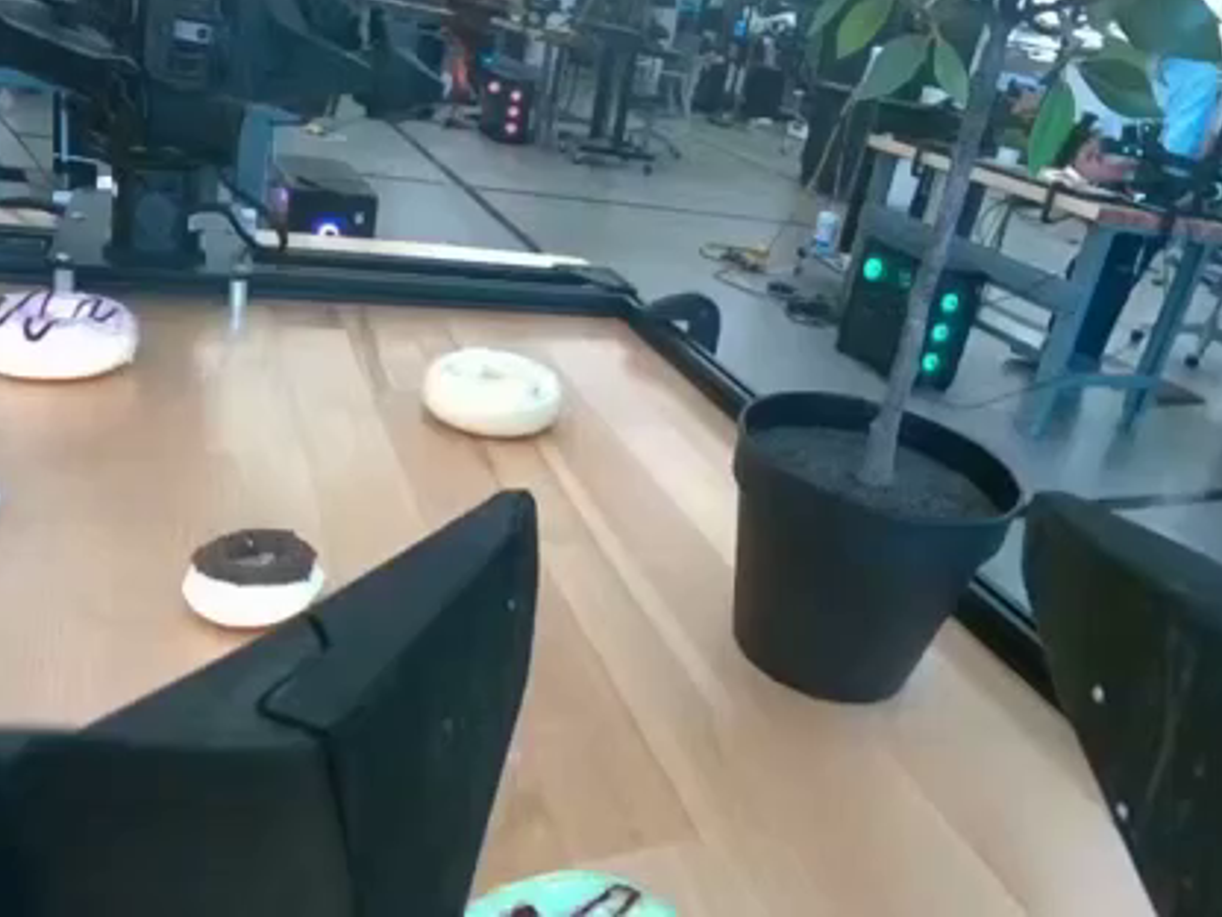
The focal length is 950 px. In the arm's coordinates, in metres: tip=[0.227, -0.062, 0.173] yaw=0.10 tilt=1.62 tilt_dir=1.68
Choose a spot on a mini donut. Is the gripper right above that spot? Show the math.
Mini donut: pixel (254, 577)
Where the gripper would land: below the picture
Gap right in the picture ~ -0.142 m
Gap up in the picture ~ 0.228 m
Picture right, in the arm's axes = (cos(yaw), sin(yaw)) = (cos(0.10), sin(0.10)) = (0.995, 0.100)
Picture up, in the arm's axes = (-sin(yaw), cos(yaw)) = (-0.100, 0.995)
Move = gap right * picture right + gap up * picture up = -0.142 * (0.995, 0.100) + 0.228 * (-0.100, 0.995) = (-0.164, 0.213) m
Target = tip + move = (0.227, -0.062) + (-0.164, 0.213) = (0.063, 0.151) m
Length of the move = sqrt((-0.164)**2 + 0.213**2) = 0.269 m
Lined up (within 0.02 m)? 0.269 >= 0.02, so no
